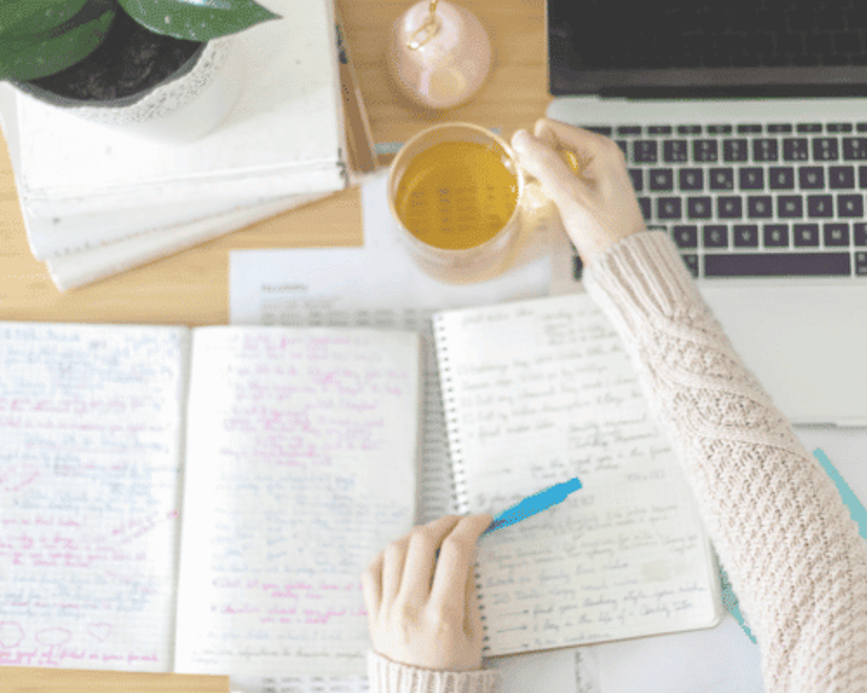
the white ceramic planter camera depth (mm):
480
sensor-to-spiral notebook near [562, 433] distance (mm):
610
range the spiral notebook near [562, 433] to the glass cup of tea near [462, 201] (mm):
154
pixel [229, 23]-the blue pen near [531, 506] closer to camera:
pixel [229, 23]
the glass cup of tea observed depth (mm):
595
